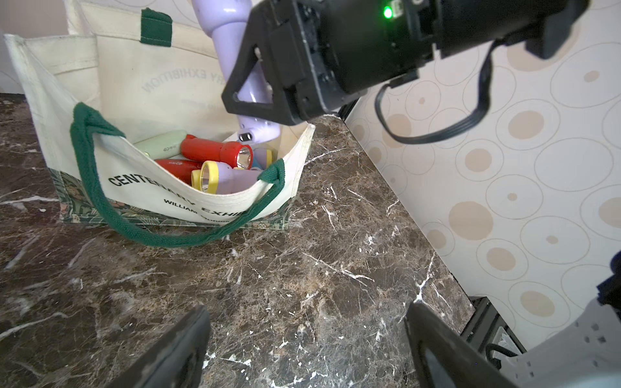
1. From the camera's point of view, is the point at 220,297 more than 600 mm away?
No
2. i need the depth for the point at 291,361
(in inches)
12.9 in, roughly.
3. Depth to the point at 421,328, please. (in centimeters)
About 8.3 cm from the camera.
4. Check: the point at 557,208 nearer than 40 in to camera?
Yes
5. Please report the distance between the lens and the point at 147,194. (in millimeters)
Maybe 256 mm.
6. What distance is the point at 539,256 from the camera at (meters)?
It's 0.513 m away.
